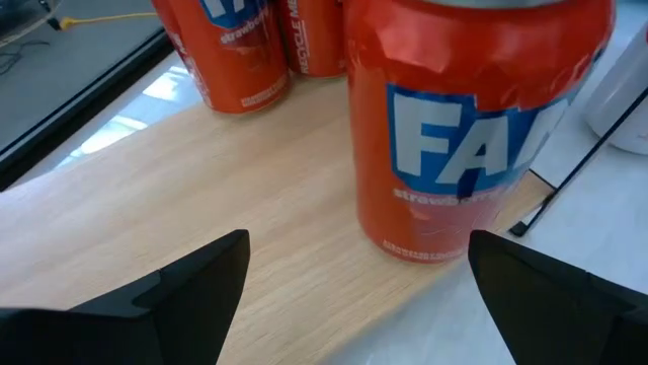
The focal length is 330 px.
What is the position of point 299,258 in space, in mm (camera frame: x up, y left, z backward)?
(-35, 13, -158)

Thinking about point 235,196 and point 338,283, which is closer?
point 338,283

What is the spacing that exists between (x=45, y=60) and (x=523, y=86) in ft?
9.30

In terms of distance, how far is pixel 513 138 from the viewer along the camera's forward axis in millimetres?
82

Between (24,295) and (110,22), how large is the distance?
277.9 cm

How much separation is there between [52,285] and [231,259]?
136 millimetres

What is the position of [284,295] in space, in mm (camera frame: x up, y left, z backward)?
(-50, 19, -148)

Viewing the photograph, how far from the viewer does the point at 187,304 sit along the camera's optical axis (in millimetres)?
69

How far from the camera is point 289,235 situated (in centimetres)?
16.6

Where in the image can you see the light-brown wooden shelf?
(253,223)

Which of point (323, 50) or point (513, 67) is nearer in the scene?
point (513, 67)

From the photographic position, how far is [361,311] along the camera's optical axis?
0.14 meters

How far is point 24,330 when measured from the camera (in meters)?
0.04

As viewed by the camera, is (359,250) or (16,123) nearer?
(359,250)

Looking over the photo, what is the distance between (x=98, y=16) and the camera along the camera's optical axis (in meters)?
2.33

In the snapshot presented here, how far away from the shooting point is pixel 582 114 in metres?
0.26

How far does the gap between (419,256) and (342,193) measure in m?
0.06

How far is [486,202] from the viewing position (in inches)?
4.24
